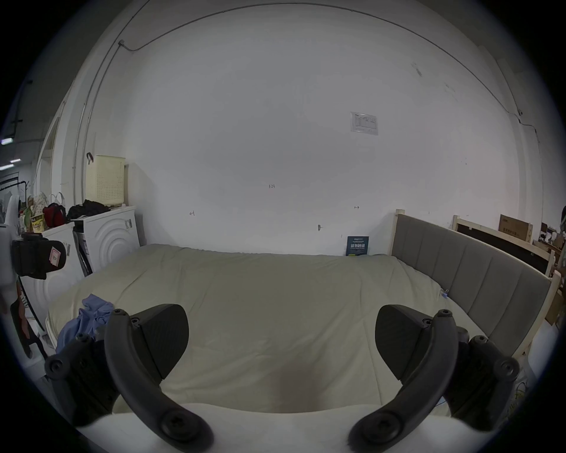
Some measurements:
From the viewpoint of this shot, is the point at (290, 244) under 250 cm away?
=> yep
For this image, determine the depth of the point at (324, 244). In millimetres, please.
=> It's about 1207 mm away.
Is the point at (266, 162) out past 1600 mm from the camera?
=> nope
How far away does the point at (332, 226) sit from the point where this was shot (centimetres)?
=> That's 118 cm.
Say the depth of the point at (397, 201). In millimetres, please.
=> Its depth is about 1100 mm.
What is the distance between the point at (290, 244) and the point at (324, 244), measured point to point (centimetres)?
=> Best guess: 25 cm.
